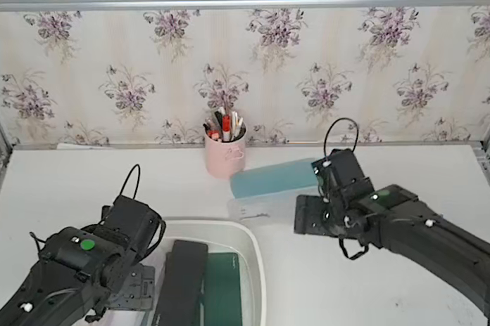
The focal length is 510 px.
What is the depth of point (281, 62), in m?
1.11
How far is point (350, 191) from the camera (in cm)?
72.7
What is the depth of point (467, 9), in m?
1.02
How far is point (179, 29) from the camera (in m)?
1.05
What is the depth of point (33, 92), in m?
1.15
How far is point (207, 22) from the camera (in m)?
1.03
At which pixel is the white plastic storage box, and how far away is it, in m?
(210, 283), 0.974 m
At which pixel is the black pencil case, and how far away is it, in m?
(179, 293), 0.928 m
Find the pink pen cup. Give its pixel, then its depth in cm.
(223, 159), 111.6 cm
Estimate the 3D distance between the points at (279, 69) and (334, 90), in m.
0.15
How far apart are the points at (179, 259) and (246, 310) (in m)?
0.16
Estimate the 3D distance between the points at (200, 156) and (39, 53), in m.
0.41
